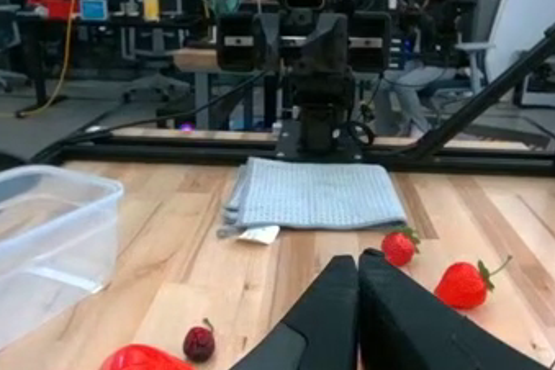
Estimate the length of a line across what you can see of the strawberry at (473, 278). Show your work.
Physical size ~ 3.6 cm
Edge pixels: (452, 265), (491, 289)
Size in the image = sqrt((491 - 452)**2 + (289 - 265)**2) = 46 px
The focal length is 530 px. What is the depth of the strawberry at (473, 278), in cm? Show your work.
Depth = focal length * physical size / size in the image = 530 * 3.6 / 46 = 41.5 cm
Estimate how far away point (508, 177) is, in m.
0.79
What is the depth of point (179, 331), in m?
0.41
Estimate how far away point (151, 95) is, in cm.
483.3
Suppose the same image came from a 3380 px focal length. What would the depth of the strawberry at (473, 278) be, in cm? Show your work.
Depth = focal length * physical size / size in the image = 3380 * 3.6 / 46 = 264.5 cm
